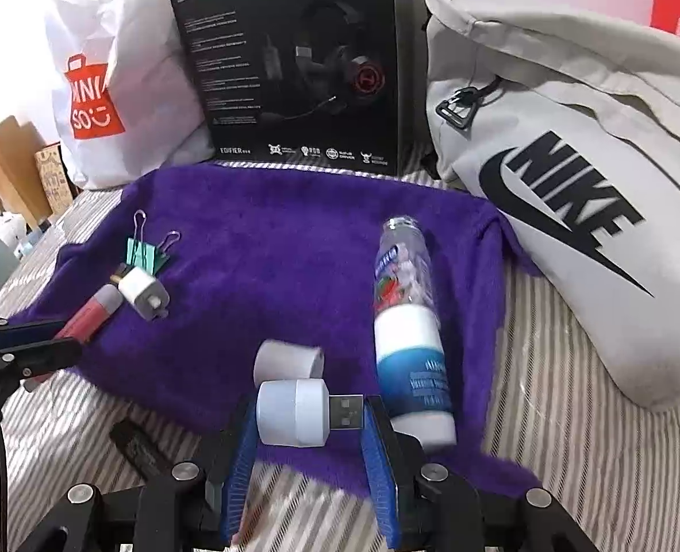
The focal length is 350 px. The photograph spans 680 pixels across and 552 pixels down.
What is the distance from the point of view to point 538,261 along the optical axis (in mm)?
217

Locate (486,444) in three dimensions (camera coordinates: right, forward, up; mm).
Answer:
(83, 168, -90)

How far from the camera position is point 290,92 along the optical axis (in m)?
0.297

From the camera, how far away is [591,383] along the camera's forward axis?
0.182m

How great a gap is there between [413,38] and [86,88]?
31.2 cm

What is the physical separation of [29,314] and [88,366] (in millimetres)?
96

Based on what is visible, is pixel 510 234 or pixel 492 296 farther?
pixel 510 234

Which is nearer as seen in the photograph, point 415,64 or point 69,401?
point 69,401

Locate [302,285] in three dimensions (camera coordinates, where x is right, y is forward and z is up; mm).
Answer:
(-26, 245, -6)

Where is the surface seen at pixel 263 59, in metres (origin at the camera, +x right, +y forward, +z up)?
(-0.065, 0.276, 0.202)

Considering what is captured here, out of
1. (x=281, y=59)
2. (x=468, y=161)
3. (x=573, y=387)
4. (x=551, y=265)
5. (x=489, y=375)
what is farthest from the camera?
(x=281, y=59)

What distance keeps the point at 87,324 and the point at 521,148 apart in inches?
11.47

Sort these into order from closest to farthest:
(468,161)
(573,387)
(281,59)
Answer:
(573,387) < (468,161) < (281,59)

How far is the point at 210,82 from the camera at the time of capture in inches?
12.09

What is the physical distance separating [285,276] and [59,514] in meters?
0.215

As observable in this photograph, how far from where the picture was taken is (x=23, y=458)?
161 millimetres

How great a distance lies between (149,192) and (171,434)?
244 mm

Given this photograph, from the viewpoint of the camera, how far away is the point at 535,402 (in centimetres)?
18.0

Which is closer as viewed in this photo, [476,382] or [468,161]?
[476,382]

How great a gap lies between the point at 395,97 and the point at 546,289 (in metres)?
0.196

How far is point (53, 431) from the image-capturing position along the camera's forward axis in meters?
0.179

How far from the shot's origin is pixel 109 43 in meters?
0.238

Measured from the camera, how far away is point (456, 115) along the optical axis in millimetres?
243
